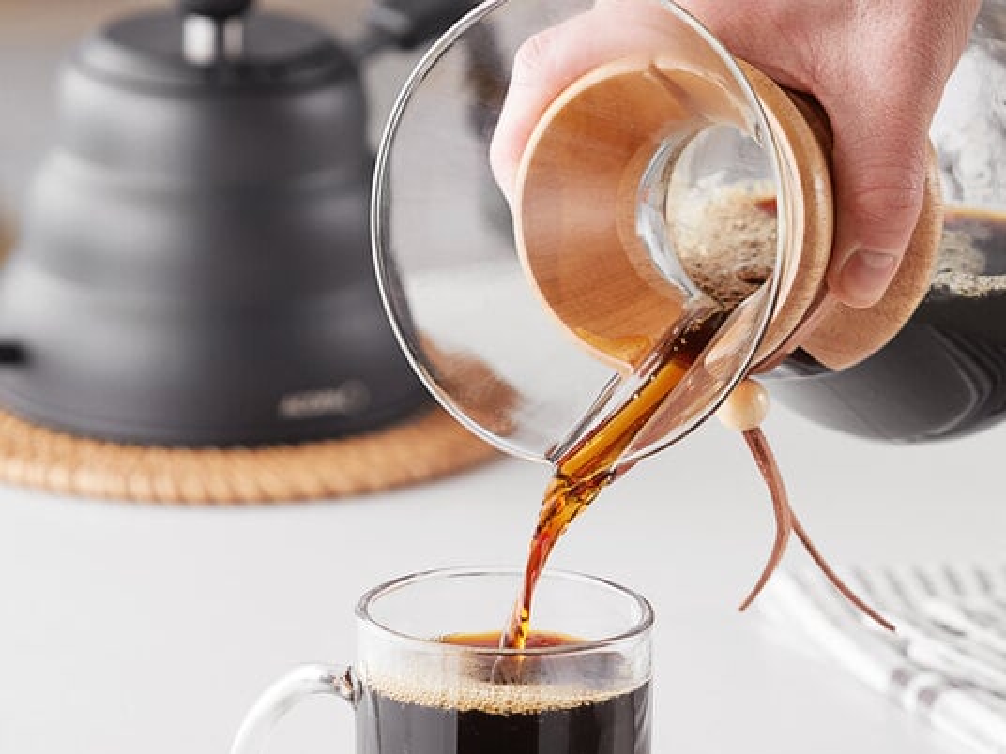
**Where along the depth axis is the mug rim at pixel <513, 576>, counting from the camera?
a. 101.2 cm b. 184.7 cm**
a.

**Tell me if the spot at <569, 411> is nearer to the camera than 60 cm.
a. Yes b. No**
b.

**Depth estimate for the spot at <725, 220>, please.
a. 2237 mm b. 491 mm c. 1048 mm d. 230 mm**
c.

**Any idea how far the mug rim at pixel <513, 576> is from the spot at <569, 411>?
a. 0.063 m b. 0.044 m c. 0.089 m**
a.

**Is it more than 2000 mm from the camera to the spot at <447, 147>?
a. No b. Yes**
a.

